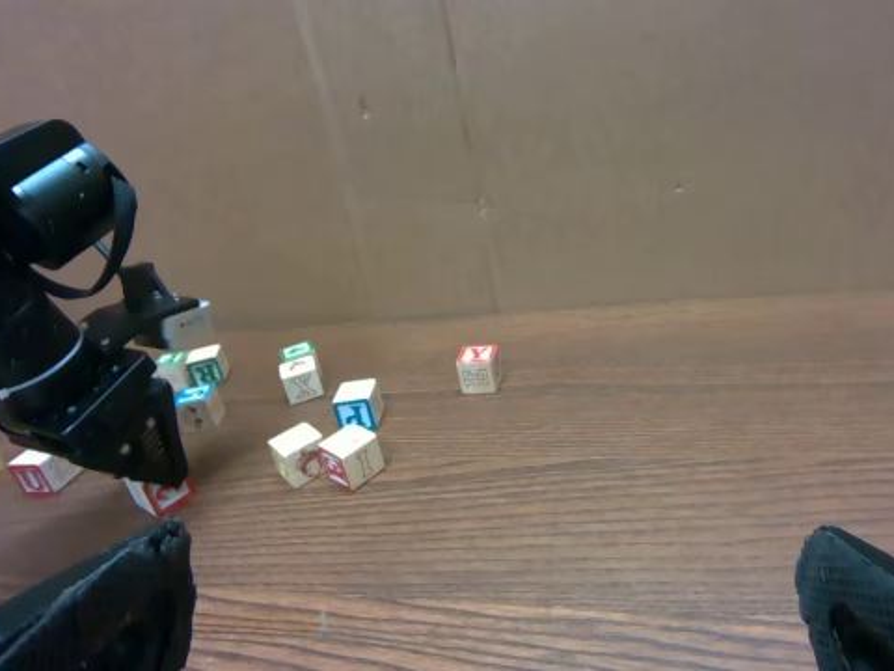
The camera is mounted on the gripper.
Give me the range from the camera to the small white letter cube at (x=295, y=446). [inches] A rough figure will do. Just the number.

17

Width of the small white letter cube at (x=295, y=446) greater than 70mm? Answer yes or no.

no

